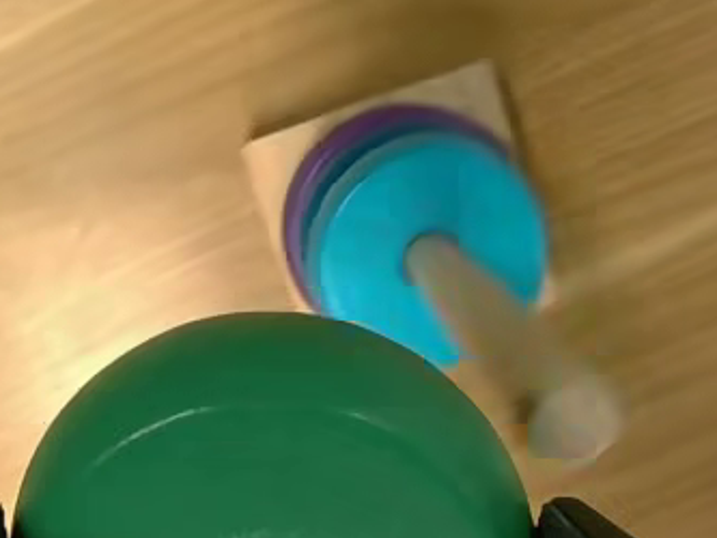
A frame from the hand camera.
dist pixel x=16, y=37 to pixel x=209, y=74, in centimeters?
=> 6.7 centimeters.
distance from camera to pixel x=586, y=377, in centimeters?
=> 12.0 centimeters.
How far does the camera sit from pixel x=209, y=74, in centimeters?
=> 28.1 centimeters.
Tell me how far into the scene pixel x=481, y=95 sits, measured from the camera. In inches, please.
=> 10.7 inches.
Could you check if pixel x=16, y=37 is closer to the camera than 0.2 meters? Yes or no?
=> No.
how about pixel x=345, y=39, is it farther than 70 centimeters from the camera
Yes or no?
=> No.
